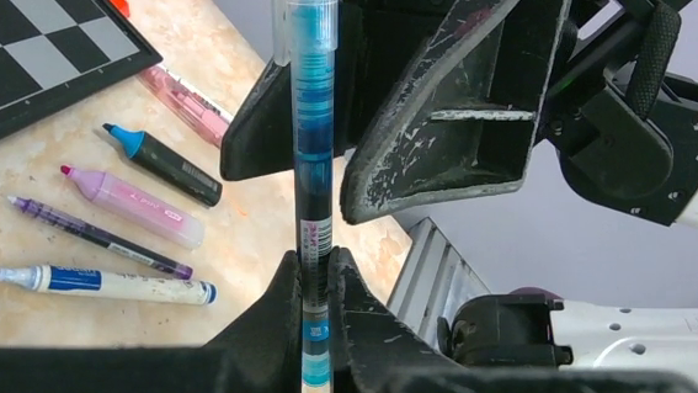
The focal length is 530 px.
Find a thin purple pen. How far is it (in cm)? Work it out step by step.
Pixel: (99, 235)
Opposite edges: (10, 198), (191, 276)
Size in the image = √((191 − 10)² + (276 − 198)²) = 197 px
Actual size ≈ 11.7 cm
Distance from the camera = focal length × actual size ÷ size in the image = 530 × 11.7 ÷ 197 = 31.5 cm
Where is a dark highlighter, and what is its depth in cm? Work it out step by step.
Pixel: (165, 165)
Opposite edges: (104, 123), (218, 201)
Size in the image = √((218 − 104)² + (201 − 123)²) = 138 px
Actual size ≈ 9.9 cm
Distance from the camera = focal length × actual size ÷ size in the image = 530 × 9.9 ÷ 138 = 38.0 cm
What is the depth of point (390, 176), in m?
0.13
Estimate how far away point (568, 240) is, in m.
0.64
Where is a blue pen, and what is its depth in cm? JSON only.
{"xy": [312, 129], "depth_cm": 12.3}
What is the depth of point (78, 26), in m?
0.39
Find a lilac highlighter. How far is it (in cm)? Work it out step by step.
Pixel: (134, 205)
Opposite edges: (61, 168), (202, 238)
Size in the image = √((202 − 61)² + (238 − 168)²) = 157 px
Actual size ≈ 10.2 cm
Distance from the camera = focal length × actual size ÷ size in the image = 530 × 10.2 ÷ 157 = 34.4 cm
